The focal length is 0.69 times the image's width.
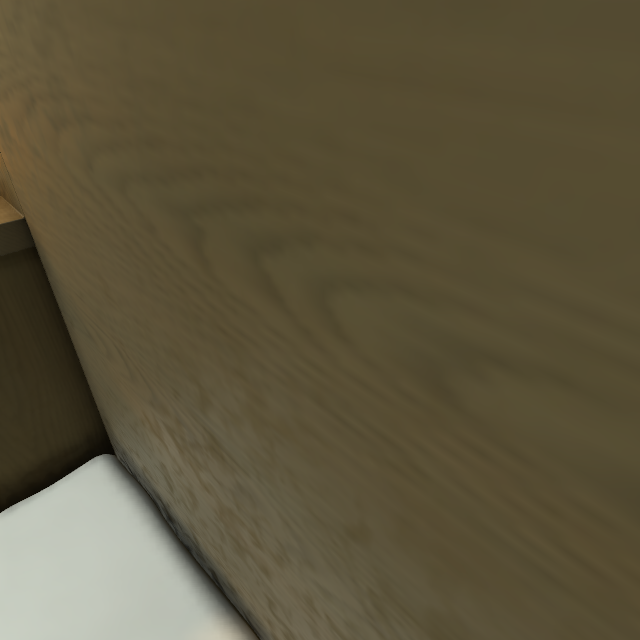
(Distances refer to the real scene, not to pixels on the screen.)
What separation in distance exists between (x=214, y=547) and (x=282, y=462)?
28.9cm

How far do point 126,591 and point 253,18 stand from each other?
578mm

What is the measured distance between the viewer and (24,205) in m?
0.460

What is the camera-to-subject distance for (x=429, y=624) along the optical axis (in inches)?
8.44

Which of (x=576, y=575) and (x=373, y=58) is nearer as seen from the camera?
(x=373, y=58)

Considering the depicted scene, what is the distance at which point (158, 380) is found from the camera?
14.68 inches

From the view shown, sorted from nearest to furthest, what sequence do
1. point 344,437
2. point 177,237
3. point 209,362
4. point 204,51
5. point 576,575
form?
point 576,575
point 204,51
point 344,437
point 177,237
point 209,362

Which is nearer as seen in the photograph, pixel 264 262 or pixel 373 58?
pixel 373 58

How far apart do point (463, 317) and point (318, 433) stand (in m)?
0.112

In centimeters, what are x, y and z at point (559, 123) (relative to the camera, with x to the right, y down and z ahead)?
(4.9, -4.0, 9.1)

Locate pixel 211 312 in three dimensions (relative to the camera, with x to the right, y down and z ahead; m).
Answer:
(-0.059, -0.004, 0.245)

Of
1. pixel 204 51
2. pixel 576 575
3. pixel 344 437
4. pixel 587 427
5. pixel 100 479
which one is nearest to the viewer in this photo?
pixel 587 427

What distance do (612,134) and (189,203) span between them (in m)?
0.175

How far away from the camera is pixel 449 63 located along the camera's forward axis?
4.00 inches

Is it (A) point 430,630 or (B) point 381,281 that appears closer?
(B) point 381,281

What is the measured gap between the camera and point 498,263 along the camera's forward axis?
11.3cm

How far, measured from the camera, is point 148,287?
0.300m

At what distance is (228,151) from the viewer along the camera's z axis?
0.174 meters

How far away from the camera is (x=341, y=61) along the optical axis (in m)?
0.122

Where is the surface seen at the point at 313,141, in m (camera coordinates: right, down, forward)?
(-0.002, -0.056, 0.141)

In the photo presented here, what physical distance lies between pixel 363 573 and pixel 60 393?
0.521 m

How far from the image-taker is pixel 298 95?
137mm

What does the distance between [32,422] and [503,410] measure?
0.644 m
